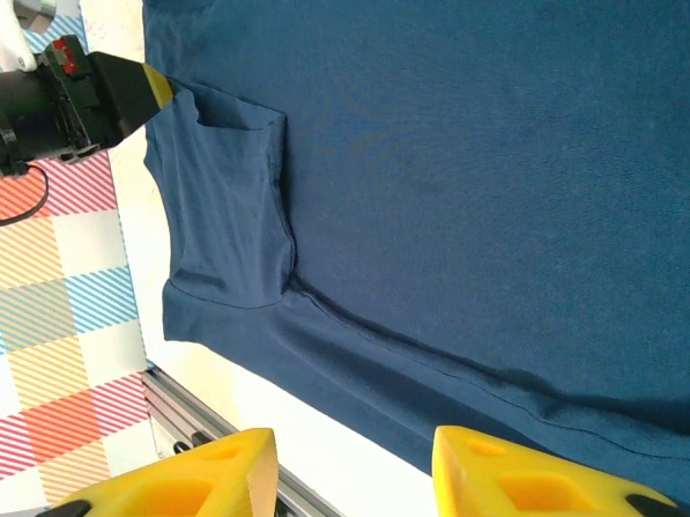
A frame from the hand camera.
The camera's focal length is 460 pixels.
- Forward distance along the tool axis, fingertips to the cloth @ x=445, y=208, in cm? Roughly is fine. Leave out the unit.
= 15
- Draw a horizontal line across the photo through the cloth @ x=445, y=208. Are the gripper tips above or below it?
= below
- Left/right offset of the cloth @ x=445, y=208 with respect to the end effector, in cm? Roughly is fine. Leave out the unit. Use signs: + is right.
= +5
